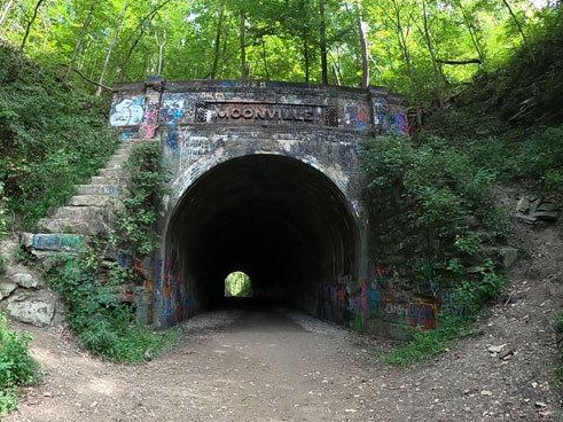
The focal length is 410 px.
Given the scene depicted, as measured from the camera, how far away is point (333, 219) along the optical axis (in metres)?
11.2

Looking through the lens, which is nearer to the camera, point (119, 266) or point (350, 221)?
point (119, 266)

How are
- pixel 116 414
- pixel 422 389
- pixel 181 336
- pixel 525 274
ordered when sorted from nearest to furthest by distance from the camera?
pixel 116 414, pixel 422 389, pixel 525 274, pixel 181 336

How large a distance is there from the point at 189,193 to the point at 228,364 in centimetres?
442

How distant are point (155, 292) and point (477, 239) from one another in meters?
6.51

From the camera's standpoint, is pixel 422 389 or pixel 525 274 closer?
pixel 422 389

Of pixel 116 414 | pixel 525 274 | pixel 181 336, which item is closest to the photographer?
pixel 116 414

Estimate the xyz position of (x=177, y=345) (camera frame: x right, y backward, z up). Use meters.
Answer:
(-2.02, -7.69, -2.61)

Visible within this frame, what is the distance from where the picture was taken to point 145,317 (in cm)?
821

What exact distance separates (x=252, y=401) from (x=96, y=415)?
182 centimetres

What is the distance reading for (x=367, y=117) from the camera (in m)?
10.6

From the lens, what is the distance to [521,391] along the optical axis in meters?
4.15

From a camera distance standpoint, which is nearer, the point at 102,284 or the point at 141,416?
the point at 141,416

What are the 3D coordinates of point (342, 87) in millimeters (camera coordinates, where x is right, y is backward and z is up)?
(1560, -10673, 3184)

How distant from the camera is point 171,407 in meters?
4.45

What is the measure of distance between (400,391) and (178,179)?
6.60 meters

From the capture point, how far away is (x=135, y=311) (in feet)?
25.4

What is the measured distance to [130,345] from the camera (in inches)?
240

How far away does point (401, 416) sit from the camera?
4.41m

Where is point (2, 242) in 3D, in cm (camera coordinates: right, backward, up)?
(-416, -589, -47)

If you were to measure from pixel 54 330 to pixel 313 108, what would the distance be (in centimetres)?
759

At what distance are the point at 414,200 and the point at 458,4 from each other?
888 cm

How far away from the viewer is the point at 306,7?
1346 cm
